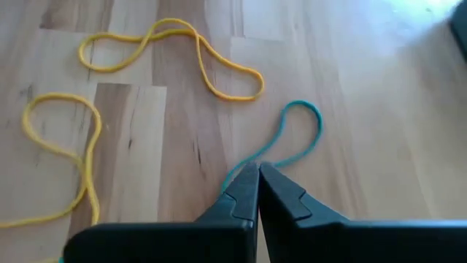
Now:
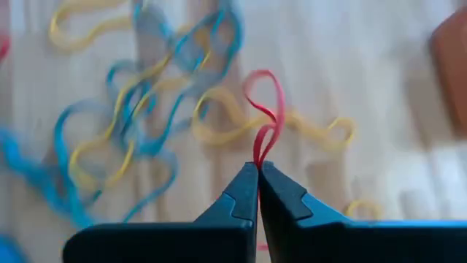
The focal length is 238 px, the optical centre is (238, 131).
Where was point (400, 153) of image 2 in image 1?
out of view
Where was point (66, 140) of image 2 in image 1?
out of view
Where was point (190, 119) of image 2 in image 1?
out of view
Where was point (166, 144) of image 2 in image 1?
out of view
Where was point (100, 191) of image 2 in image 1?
out of view
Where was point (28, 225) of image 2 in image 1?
out of view
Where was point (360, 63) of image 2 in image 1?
out of view
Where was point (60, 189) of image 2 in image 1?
out of view
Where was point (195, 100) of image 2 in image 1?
out of view
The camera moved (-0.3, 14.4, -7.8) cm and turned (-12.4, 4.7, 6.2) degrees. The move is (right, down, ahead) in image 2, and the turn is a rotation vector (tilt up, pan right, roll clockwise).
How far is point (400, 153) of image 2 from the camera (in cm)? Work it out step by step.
Match in image 1: out of view, so can't triangulate
Depth by eye ≈ 23.6 cm
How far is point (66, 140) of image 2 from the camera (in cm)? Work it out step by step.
Match in image 1: out of view, so can't triangulate
Depth by eye ≈ 17.3 cm
